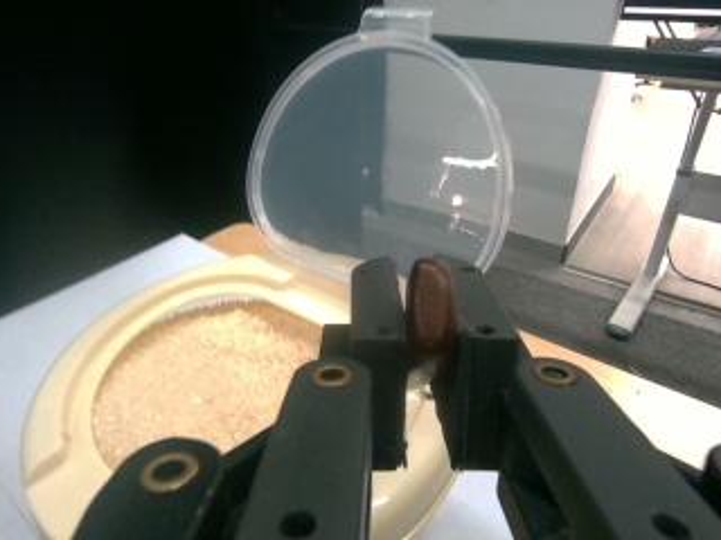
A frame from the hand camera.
<question>What depth would a depth sensor at the camera report for the spot at pixel (x=379, y=410)?</question>
<answer>80 millimetres</answer>
<question>What depth would a depth sensor at the camera report for the spot at pixel (x=645, y=311)?</question>
<answer>1508 millimetres</answer>
<question>Say the depth of the spot at pixel (x=208, y=300).</question>
<answer>286 millimetres</answer>
<question>Say which is nearer to the lens: the spot at pixel (x=140, y=266) or the spot at pixel (x=564, y=397).</question>
<answer>the spot at pixel (x=564, y=397)</answer>
<question>How far into the scene is the spot at pixel (x=285, y=309), counting from the camera?</question>
<answer>278 millimetres</answer>
